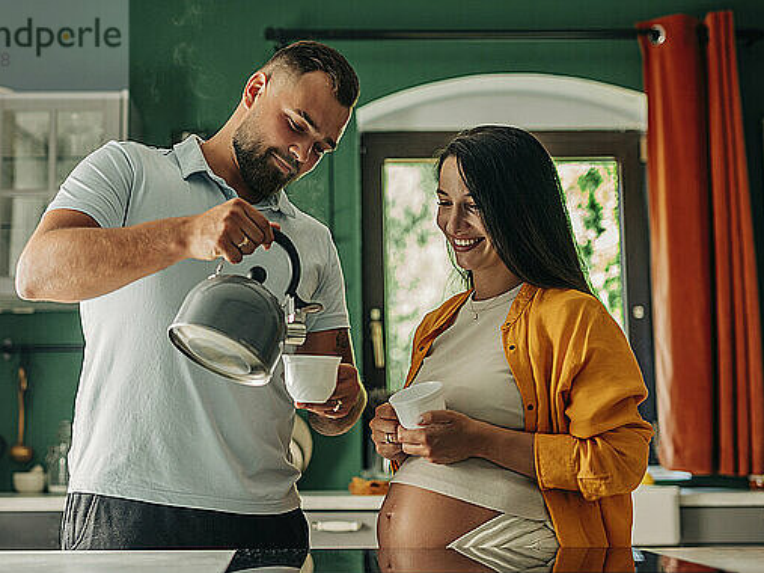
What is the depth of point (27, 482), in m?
3.223
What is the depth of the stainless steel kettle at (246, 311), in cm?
119.6
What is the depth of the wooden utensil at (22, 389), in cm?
342.0
